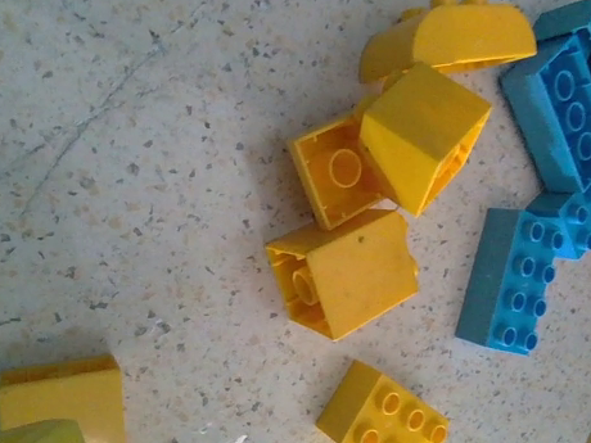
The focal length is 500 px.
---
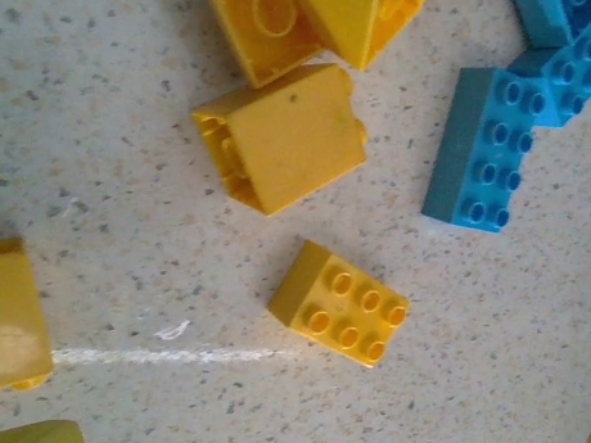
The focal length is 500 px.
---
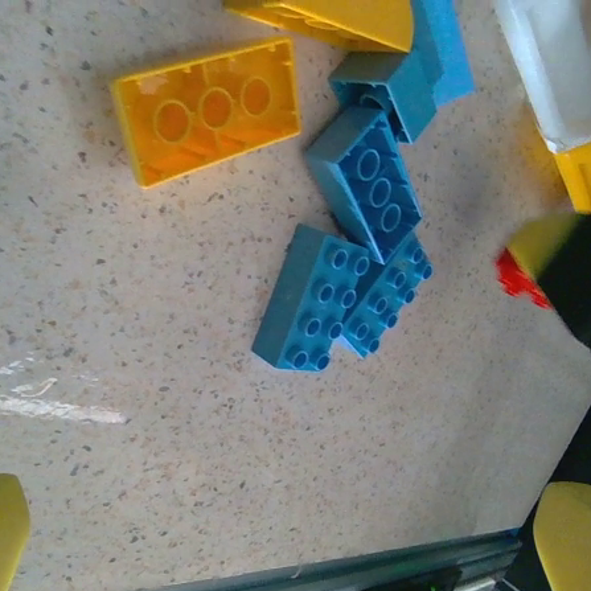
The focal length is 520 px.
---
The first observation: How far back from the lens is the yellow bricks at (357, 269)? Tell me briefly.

Measured from the camera, the yellow bricks at (357, 269) is 16.4 cm away.

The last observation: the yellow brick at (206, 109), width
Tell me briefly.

Edge to edge, the yellow brick at (206, 109) spans 3.1 cm.

